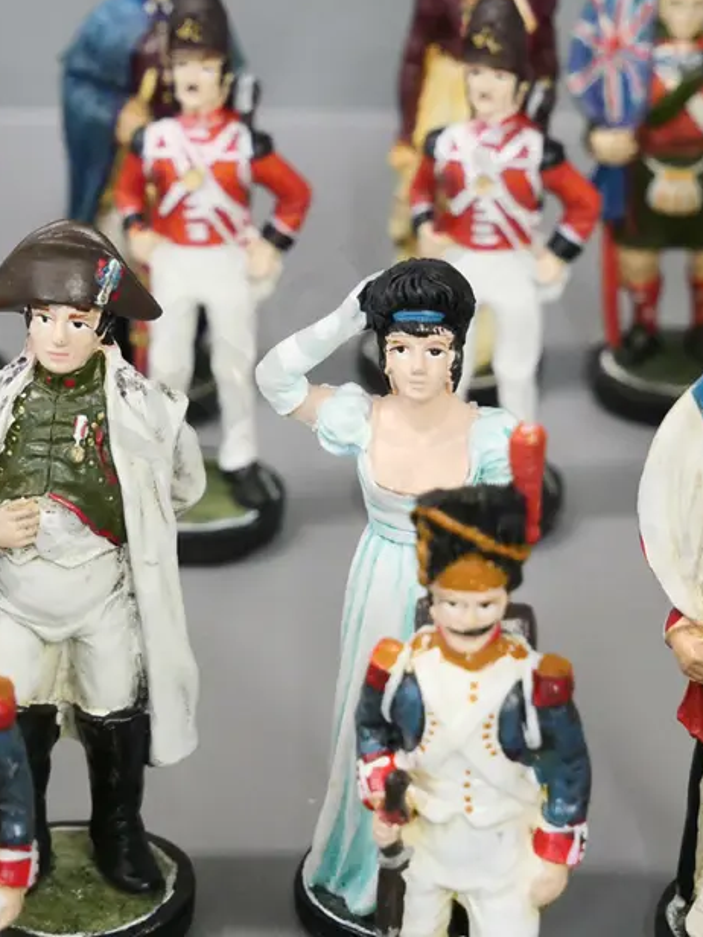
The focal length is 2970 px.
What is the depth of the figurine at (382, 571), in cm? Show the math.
Edges: (319, 317), (370, 930)
True size ≈ 7.9 cm
Apparent size = √((370 - 319)² + (930 - 317)²) = 615 px
Distance = focal length × true size / apparent size = 2970 × 7.9 / 615 = 38.2 cm
